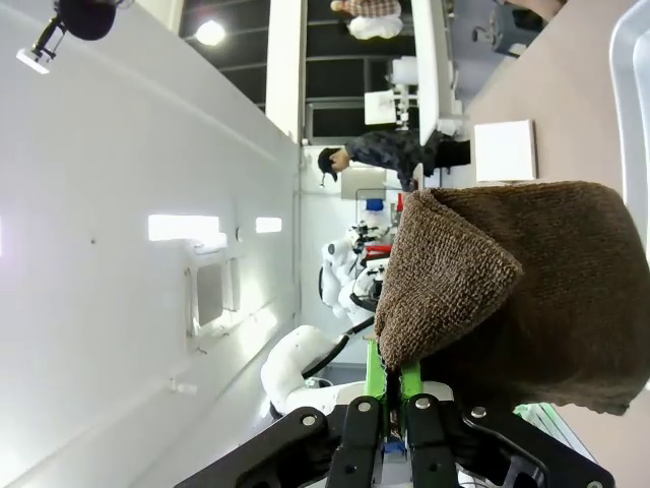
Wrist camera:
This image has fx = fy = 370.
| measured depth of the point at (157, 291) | 240.8cm |
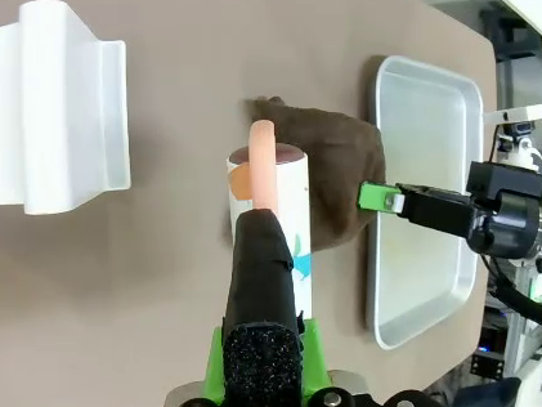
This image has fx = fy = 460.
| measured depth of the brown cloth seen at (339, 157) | 40.2cm |
